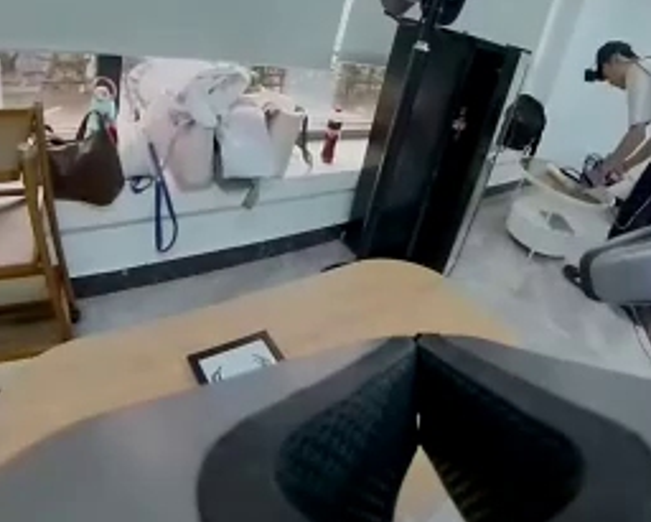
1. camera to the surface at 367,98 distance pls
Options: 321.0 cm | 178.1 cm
178.1 cm
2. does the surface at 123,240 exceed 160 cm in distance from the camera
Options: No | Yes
No
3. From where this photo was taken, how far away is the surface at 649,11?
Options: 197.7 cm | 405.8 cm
197.7 cm
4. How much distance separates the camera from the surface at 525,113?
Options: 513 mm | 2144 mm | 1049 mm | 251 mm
2144 mm
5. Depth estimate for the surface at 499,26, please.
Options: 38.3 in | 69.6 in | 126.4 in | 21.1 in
69.6 in
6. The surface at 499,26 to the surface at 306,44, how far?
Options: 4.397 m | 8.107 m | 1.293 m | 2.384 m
1.293 m
